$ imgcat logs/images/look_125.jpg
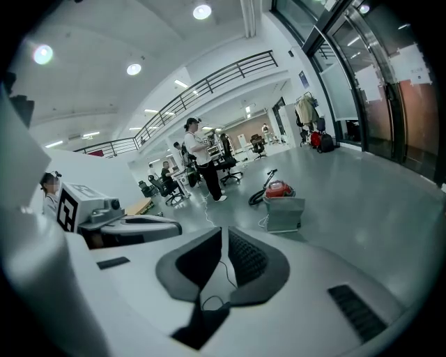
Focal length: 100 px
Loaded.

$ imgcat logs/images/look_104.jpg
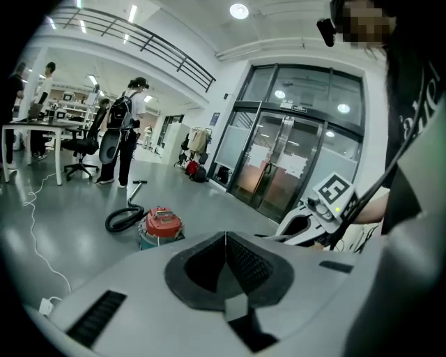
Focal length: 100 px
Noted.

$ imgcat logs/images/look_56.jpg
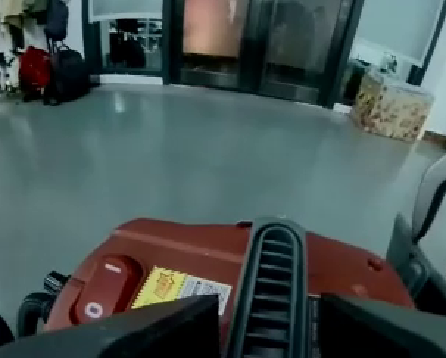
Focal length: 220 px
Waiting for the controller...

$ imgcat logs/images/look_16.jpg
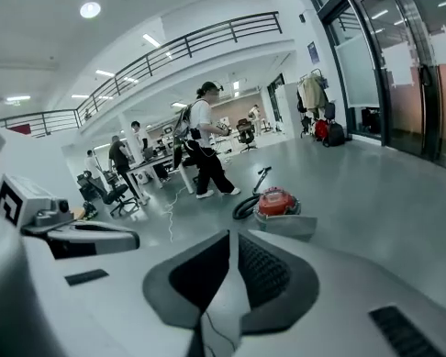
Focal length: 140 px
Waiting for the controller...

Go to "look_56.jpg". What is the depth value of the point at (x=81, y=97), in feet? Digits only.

6.2

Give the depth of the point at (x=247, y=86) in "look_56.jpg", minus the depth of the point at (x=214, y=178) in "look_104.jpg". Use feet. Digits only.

-4.1

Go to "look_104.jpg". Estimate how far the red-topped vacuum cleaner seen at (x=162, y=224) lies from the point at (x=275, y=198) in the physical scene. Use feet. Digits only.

7.6

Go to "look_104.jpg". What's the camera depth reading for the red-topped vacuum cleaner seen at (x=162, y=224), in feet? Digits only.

1.8

